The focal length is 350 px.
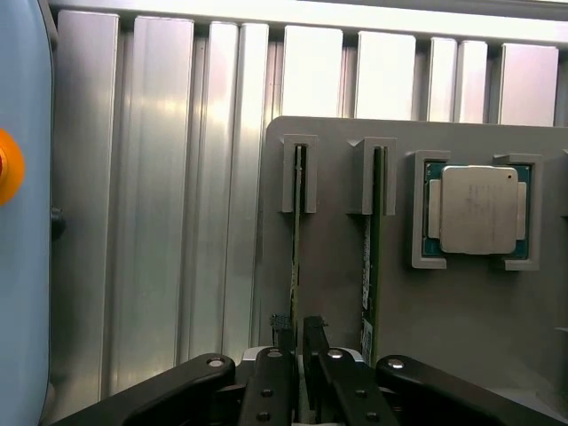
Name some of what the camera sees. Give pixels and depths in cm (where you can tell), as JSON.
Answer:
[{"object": "ram", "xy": [296, 230]}, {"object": "processor", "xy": [478, 208], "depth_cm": 16.8}]

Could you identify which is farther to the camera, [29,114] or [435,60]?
[435,60]

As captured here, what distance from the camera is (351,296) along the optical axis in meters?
0.181

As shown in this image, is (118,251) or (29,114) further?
(118,251)

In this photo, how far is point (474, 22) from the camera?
0.189 m

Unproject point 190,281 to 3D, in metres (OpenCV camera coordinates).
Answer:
(-0.050, 0.035, 0.190)

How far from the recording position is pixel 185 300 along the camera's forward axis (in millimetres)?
190

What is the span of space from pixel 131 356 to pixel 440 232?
17.4 cm

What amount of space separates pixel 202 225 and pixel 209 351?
0.069 meters

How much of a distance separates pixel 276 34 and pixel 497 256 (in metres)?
0.165

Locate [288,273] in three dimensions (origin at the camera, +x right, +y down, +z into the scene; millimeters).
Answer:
(3, 29, 181)

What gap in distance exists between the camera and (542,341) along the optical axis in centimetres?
18.6

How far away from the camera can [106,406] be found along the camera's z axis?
7.8cm

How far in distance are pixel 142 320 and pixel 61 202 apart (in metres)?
0.076

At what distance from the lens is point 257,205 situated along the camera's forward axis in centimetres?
18.8

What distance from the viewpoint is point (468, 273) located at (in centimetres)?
18.3

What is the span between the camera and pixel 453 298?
0.600ft
